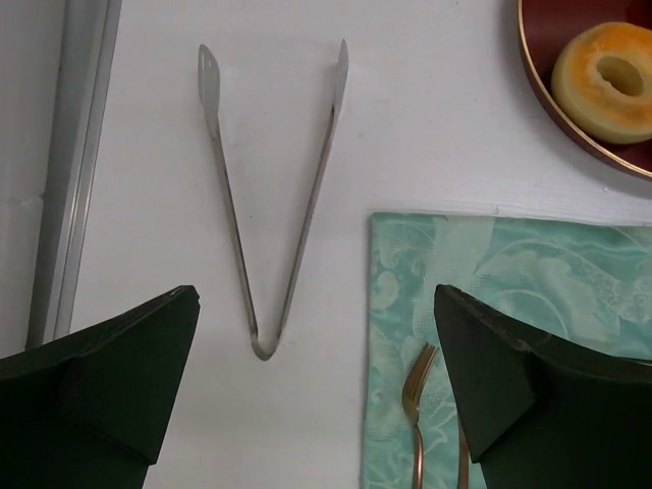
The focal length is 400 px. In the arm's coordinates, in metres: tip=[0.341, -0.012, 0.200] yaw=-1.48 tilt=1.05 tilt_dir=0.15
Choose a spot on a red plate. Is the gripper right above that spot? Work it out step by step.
Red plate: at (548, 22)
Where the gripper would land: (347, 304)
Error right in the picture ≈ 0.180 m
Error up in the picture ≈ 0.239 m
Picture right, in the arm's axes = (cos(yaw), sin(yaw)) = (cos(-1.48), sin(-1.48)) = (0.091, -0.996)
Picture up, in the arm's axes = (-sin(yaw), cos(yaw)) = (0.996, 0.091)
Move = error right * picture right + error up * picture up = 0.180 * (0.091, -0.996) + 0.239 * (0.996, 0.091) = (0.254, -0.158) m
Target = tip + move = (0.341, -0.012) + (0.254, -0.158) = (0.595, -0.170) m
Distance to move = sqrt(0.254^2 + (-0.158)^2) = 0.299 m
Lined up (within 0.02 m)? 0.299 >= 0.02, so no
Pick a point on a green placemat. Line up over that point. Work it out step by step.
Green placemat: at (576, 280)
Where the gripper would land: (347, 304)
Error right in the picture ≈ 0.182 m
Error up in the picture ≈ 0.016 m
Picture right, in the arm's axes = (cos(yaw), sin(yaw)) = (cos(-1.48), sin(-1.48)) = (0.091, -0.996)
Picture up, in the arm's axes = (-sin(yaw), cos(yaw)) = (0.996, 0.091)
Move = error right * picture right + error up * picture up = 0.182 * (0.091, -0.996) + 0.016 * (0.996, 0.091) = (0.032, -0.180) m
Target = tip + move = (0.341, -0.012) + (0.032, -0.180) = (0.373, -0.192) m
Distance to move = sqrt(0.032^2 + (-0.180)^2) = 0.183 m
Lined up before moving (within 0.02 m)? 0.183 >= 0.02, so no
